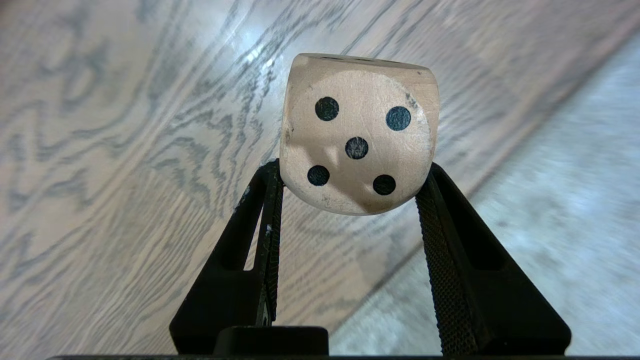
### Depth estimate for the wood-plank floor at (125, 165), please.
About 343 millimeters.

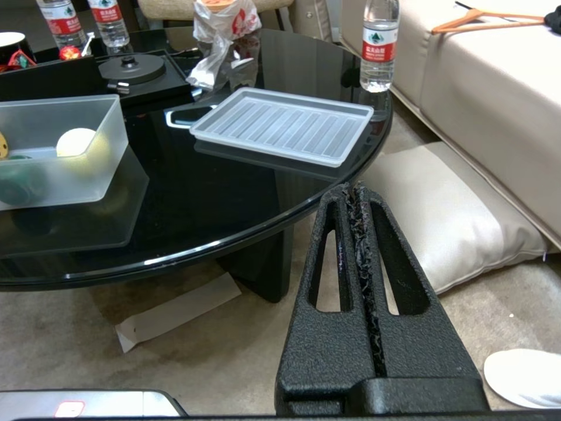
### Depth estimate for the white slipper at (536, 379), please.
About 648 millimeters.

